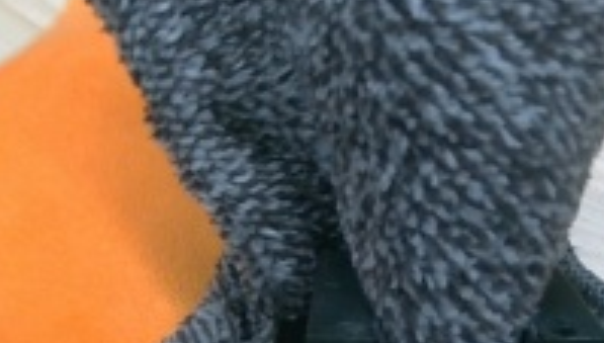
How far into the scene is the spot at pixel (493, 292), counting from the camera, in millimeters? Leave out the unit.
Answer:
72
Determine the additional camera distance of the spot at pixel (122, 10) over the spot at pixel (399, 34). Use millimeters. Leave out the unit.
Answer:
24
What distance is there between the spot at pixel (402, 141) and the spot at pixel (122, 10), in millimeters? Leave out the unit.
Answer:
46
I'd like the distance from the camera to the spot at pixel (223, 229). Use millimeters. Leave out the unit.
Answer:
98
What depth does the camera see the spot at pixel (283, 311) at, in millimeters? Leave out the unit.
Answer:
97
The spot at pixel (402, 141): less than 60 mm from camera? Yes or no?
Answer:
no
